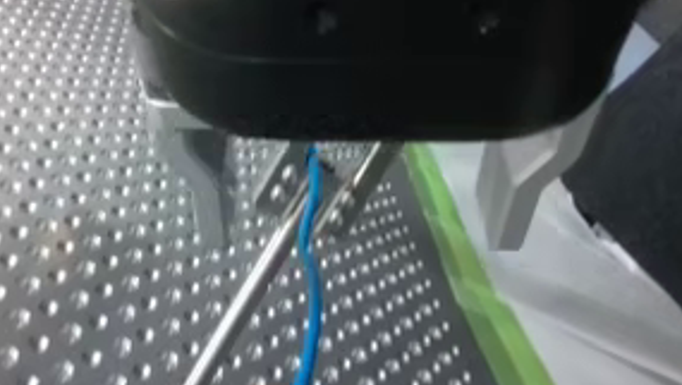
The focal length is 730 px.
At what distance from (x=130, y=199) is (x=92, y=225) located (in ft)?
0.121

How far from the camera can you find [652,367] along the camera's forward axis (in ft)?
1.840

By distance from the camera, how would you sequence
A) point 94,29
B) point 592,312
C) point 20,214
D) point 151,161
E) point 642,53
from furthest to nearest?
point 642,53 > point 592,312 > point 94,29 > point 151,161 > point 20,214

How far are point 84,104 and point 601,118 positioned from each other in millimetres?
684

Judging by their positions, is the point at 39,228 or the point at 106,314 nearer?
the point at 106,314

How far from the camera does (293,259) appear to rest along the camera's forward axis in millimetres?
406

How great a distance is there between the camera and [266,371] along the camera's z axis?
12.52 inches

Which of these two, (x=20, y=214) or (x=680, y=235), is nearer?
(x=20, y=214)

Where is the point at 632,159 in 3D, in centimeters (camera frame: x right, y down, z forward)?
(34.1, -3.9, 87.2)

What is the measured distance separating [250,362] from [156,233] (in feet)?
0.283

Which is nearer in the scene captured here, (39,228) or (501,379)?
(39,228)

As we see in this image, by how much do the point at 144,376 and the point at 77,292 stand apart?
4.7 cm

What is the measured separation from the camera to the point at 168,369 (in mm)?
289

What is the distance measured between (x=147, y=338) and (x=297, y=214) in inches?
4.78

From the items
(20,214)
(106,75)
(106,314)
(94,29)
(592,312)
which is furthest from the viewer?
(592,312)

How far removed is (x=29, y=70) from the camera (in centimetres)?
42.7

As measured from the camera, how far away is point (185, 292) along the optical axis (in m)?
0.333

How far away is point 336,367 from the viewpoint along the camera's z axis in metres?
0.347

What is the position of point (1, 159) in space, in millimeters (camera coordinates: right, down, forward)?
(-163, -16, 343)

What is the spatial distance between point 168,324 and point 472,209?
0.370 metres

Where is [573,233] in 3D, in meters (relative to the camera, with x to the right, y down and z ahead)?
(0.251, 0.044, 0.801)

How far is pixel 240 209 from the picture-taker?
422 millimetres

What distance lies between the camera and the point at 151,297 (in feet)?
1.044
